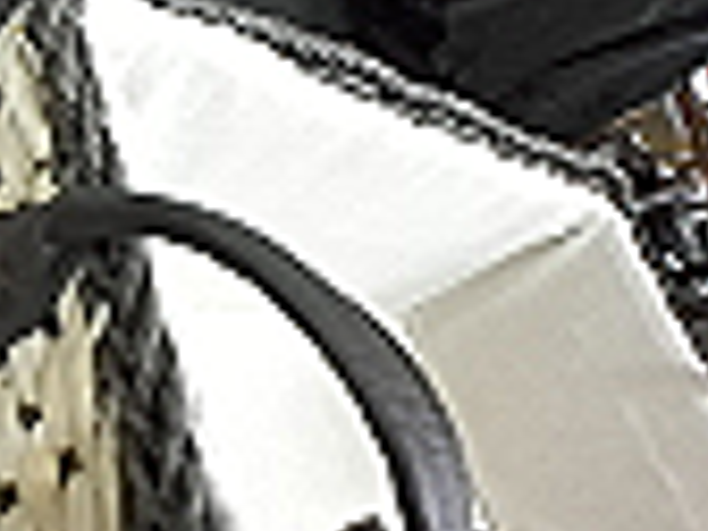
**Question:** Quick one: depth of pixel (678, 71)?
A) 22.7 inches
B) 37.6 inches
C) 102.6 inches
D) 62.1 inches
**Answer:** D

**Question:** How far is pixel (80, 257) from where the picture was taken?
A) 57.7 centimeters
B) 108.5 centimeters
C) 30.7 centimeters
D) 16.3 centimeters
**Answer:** D

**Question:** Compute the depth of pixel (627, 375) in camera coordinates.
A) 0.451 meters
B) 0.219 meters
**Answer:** A

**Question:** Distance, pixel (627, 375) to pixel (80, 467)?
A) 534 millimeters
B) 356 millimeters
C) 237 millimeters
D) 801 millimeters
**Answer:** B

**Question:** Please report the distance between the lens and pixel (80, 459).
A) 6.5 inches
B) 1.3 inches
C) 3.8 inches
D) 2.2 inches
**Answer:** A

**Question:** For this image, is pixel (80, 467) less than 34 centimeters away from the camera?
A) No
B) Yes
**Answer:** B

